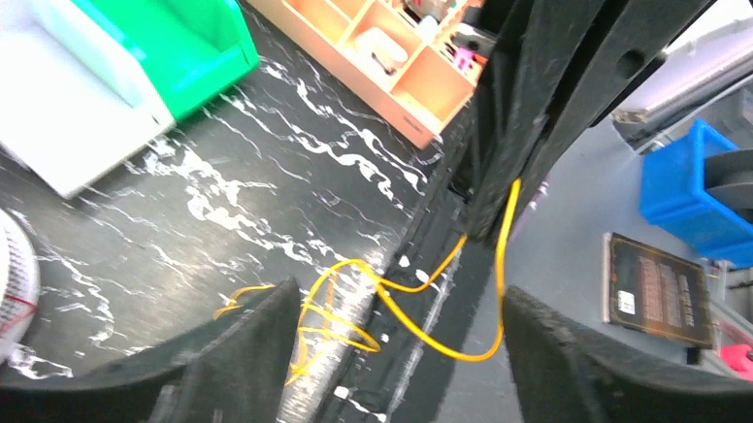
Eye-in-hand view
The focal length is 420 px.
required lateral move for the white perforated spool at (24,274):
left
